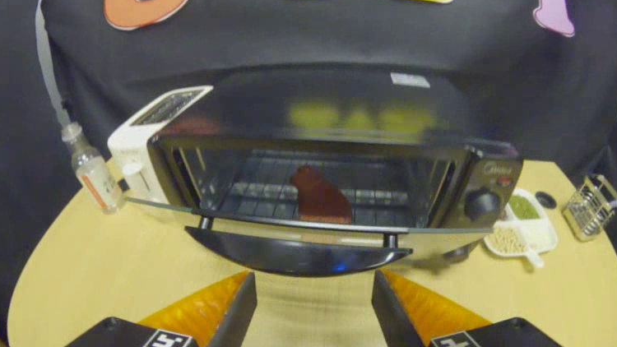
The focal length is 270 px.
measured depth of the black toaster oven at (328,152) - 0.199 meters
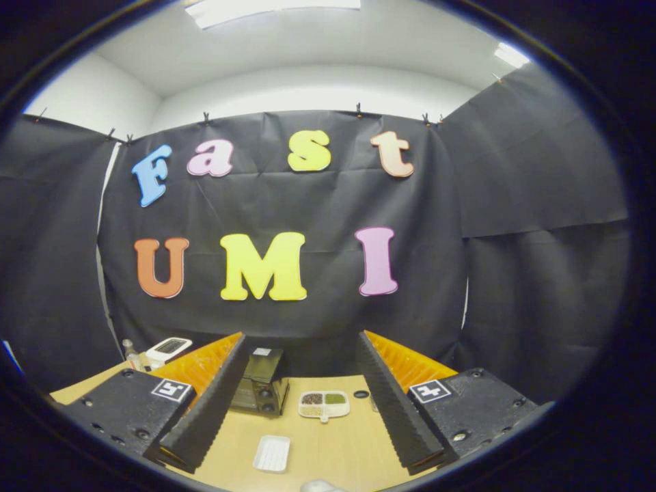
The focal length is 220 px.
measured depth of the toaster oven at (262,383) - 0.426 meters
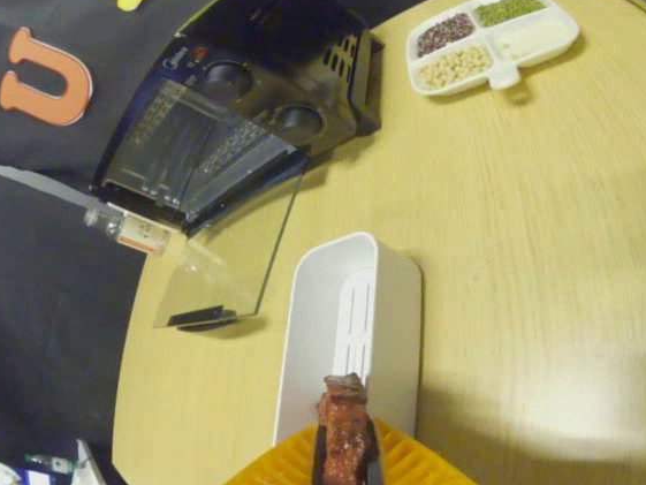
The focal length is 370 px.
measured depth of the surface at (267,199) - 0.429 meters
